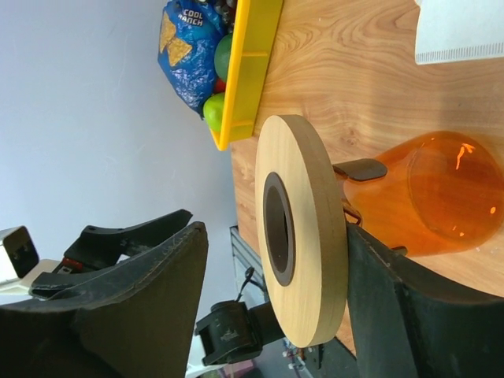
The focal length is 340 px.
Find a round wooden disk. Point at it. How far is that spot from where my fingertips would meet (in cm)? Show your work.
Where the fingertips would meet: at (260, 228), depth ≈ 14.9 cm
Round wooden disk: at (308, 301), depth ≈ 15.5 cm
Ahead = object depth - fingertip depth = 15.5 - 14.9 = 0.6 cm
Right of the fingertips ≈ 2.2 cm
Down from the fingertips ≈ 3.4 cm
Straight-line distance = √(ahead² + right² + down²) = √(0.6² + 2.2² + 3.4²) = 4.1 cm
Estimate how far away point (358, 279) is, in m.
0.111
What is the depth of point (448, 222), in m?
0.256
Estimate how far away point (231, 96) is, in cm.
48.3
